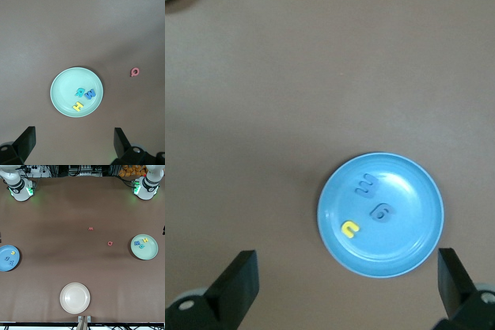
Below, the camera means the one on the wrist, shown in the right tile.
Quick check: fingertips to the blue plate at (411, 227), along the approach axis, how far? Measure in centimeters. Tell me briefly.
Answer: 31.9 cm.
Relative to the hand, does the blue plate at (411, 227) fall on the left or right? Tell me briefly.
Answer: Right for the blue plate at (411, 227).
